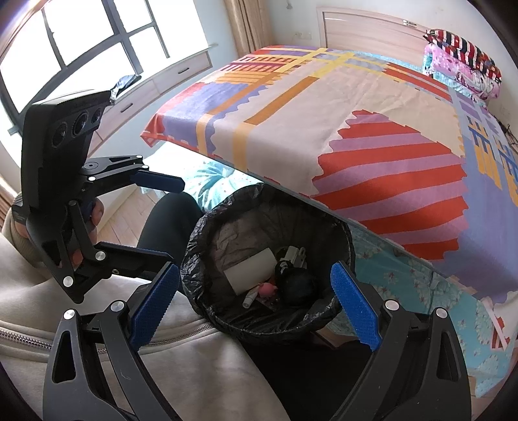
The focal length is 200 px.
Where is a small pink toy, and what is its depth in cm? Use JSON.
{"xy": [267, 290], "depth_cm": 33.7}
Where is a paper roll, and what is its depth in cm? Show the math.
Pixel: (258, 268)
Edge pixels: (246, 259), (259, 283)
Span in pixels = √((259 − 246)² + (283 − 259)²) = 27 px
Physical span ≈ 5.2 cm
Distance = focal length × physical span / span in pixels = 200 × 5.2 / 27 = 38.5 cm
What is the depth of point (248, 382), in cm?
16.8
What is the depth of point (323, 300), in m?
0.239
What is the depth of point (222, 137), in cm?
27.6
